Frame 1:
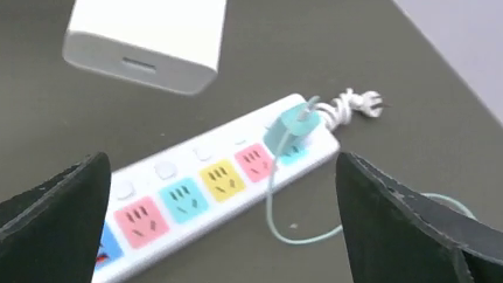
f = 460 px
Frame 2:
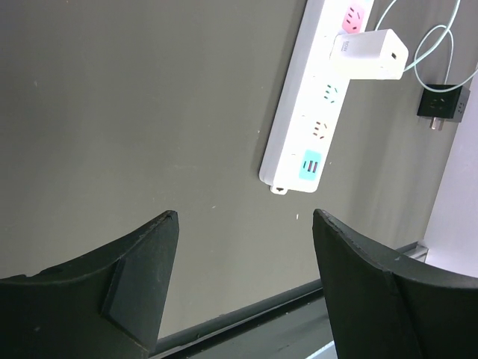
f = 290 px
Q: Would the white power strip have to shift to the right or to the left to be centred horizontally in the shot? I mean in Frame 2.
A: left
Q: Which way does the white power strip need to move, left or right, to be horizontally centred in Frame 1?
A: right
